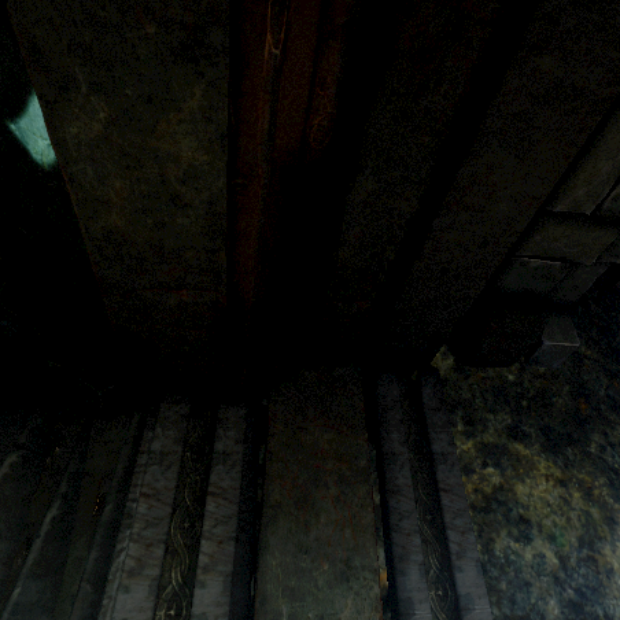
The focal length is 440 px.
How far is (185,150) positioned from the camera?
144 cm

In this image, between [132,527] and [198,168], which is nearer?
[198,168]

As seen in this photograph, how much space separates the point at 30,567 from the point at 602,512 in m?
3.39

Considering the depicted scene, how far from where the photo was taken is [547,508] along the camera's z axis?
2.68 meters

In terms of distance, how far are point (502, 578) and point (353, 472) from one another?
101cm

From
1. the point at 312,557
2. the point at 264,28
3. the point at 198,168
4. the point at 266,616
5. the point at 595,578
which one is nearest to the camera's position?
the point at 264,28

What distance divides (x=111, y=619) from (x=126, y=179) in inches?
73.9

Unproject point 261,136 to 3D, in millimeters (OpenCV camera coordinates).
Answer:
(-144, -539, 1340)

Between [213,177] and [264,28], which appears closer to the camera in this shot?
[264,28]

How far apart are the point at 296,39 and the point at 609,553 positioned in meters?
3.18

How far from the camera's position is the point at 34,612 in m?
2.62

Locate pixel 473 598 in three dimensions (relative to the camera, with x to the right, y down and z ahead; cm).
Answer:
(85, 147, 228)

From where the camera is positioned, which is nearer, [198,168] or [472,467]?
[198,168]

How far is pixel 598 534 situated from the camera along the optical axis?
2.60 meters

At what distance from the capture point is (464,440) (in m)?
2.89

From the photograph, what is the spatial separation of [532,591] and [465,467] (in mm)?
709

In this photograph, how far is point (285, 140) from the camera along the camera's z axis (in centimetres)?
154

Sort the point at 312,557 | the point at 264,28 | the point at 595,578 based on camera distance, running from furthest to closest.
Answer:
1. the point at 595,578
2. the point at 312,557
3. the point at 264,28

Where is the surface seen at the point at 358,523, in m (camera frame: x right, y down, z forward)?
(0.27, 1.13, 2.41)

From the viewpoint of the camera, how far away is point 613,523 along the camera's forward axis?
2.65 m

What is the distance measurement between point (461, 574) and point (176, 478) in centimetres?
158

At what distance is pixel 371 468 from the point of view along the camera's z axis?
2.74 metres

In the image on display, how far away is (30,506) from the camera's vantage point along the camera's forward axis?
3.06m
